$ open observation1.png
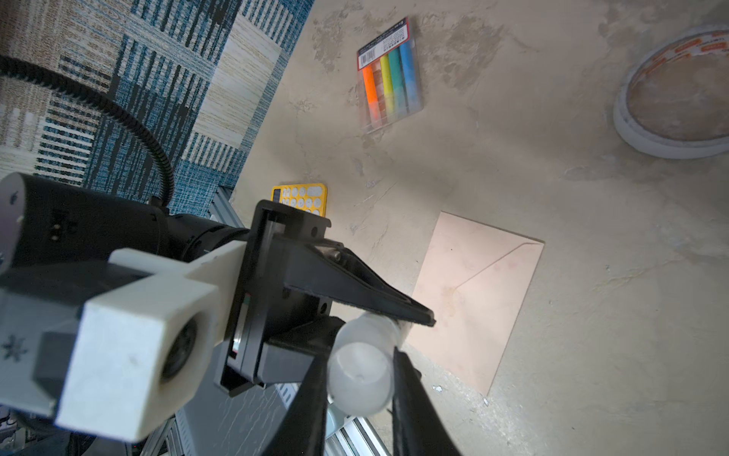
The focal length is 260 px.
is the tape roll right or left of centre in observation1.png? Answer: right
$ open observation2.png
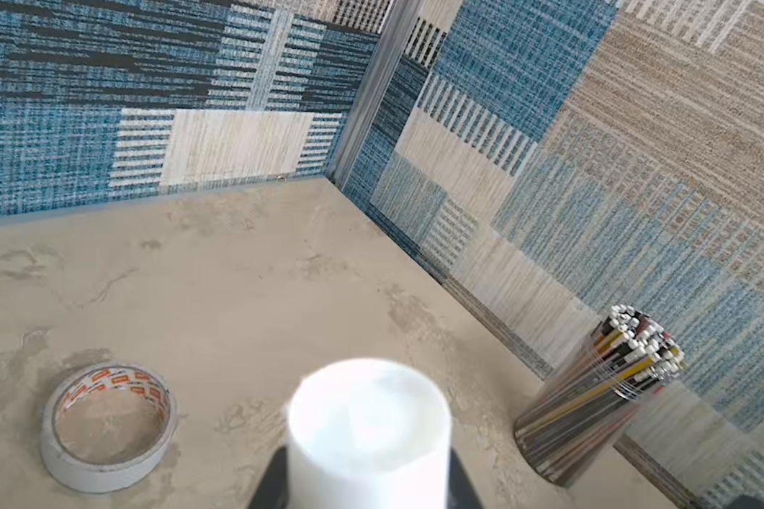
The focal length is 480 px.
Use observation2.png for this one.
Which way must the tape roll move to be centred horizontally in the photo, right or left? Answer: right
